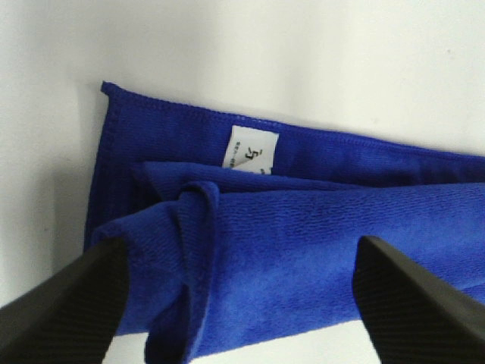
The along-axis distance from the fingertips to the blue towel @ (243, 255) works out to 1 cm.
